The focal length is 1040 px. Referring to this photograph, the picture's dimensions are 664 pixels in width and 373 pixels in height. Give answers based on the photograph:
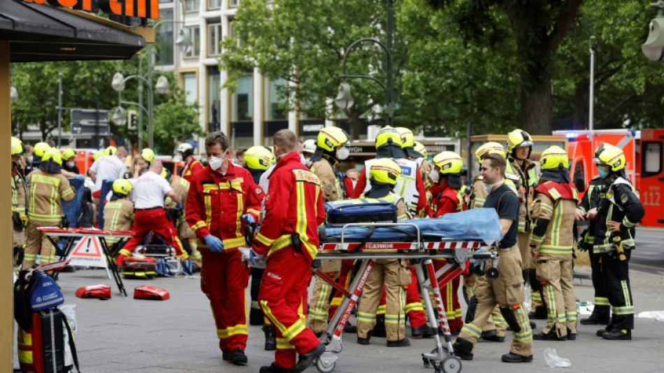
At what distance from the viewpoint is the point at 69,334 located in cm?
791

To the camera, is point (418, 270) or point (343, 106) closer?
point (418, 270)

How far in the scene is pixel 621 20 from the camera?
115ft

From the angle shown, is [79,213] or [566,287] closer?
[566,287]

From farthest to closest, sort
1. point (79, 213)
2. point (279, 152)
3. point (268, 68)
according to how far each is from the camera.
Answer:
point (268, 68), point (79, 213), point (279, 152)

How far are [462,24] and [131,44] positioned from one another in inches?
524

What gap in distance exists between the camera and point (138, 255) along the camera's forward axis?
647 inches

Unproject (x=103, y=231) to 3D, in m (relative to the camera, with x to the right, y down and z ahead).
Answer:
(-2.99, 0.59, 13.55)

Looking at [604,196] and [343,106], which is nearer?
[604,196]

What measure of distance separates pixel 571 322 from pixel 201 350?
391 cm

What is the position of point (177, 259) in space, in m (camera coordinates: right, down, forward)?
(-2.52, 1.20, 16.98)

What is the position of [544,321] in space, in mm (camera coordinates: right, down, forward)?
(2519, 1596, 12289)

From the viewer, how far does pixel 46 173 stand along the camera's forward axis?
14953 millimetres

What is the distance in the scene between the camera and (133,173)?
64.0 feet

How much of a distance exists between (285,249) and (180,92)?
52941mm

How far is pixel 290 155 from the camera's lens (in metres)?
8.40

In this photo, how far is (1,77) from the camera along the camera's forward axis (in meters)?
6.84

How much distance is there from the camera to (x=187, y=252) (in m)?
17.2

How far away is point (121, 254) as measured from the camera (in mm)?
16359

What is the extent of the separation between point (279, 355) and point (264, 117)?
57.1 m

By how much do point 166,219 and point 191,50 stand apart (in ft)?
176

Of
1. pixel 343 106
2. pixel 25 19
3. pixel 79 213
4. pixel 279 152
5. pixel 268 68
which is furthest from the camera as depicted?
pixel 268 68

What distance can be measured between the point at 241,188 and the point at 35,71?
5028cm
